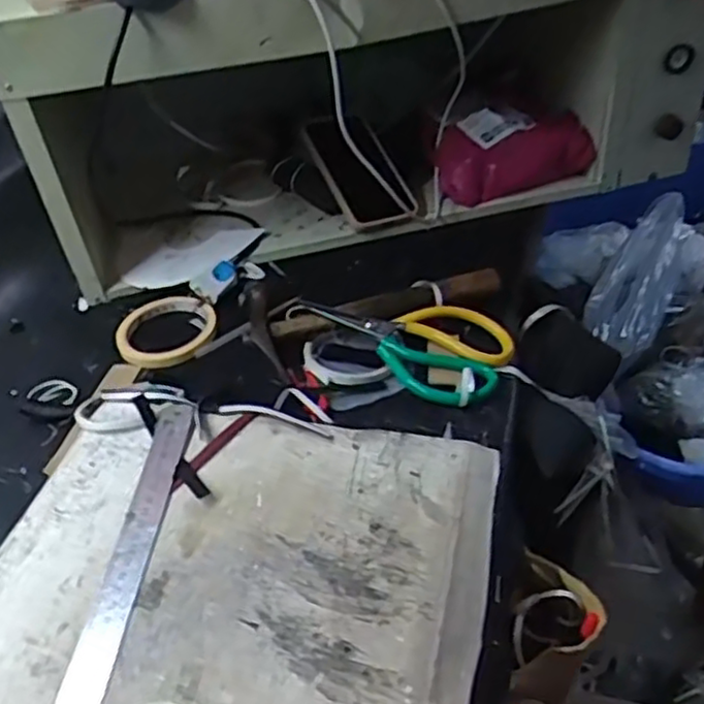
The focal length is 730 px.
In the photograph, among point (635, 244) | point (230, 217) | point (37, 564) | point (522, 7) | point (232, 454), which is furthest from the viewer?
point (230, 217)

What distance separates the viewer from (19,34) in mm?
576

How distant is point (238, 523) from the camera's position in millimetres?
493

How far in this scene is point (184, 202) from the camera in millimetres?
852

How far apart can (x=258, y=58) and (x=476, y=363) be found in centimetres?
32.5

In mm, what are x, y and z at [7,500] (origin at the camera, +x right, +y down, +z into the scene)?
(-265, 114, 563)

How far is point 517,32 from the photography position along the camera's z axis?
701 millimetres

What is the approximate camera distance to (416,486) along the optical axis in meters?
0.499

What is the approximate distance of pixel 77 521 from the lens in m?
0.506

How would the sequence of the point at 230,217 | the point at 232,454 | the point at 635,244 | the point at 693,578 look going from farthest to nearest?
the point at 693,578
the point at 230,217
the point at 635,244
the point at 232,454

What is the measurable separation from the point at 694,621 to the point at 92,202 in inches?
39.04

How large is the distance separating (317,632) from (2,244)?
0.578 m

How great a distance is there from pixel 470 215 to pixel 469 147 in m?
0.072

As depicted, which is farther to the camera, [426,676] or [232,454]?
[232,454]

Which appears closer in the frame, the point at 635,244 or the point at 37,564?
the point at 37,564

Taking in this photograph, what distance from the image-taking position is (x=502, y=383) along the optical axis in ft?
1.967

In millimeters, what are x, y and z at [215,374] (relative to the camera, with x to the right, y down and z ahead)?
(-124, 20, 662)

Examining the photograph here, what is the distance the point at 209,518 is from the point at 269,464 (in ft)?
0.195

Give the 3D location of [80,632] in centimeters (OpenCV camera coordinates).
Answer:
(-16.5, 17.0, 44.2)

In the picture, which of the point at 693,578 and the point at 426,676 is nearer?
the point at 426,676

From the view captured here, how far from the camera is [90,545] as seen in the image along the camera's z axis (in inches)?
19.27

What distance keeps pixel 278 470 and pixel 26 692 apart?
203mm

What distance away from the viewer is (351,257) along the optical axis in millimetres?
790
